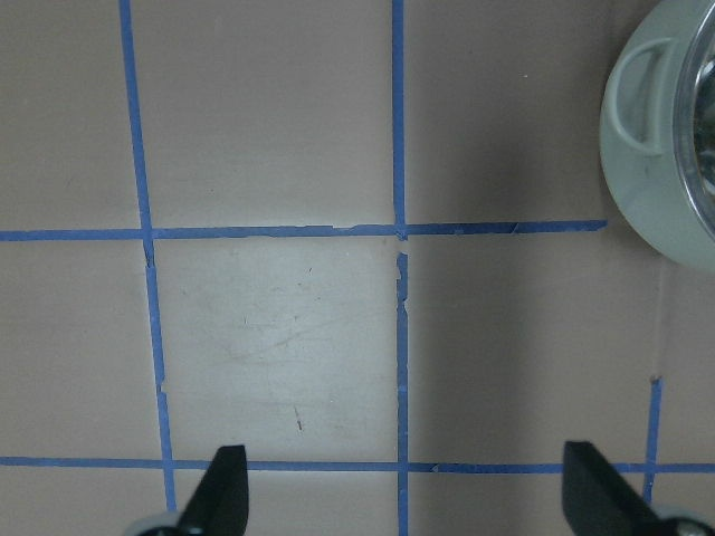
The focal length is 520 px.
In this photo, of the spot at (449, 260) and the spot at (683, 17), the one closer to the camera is the spot at (683, 17).
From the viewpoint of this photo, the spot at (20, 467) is 0.538 m away.
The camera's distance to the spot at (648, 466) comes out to 0.502 m.
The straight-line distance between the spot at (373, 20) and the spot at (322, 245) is 0.199 m.
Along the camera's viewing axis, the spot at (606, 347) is 0.483 m out.
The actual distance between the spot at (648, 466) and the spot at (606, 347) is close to 0.130 m.
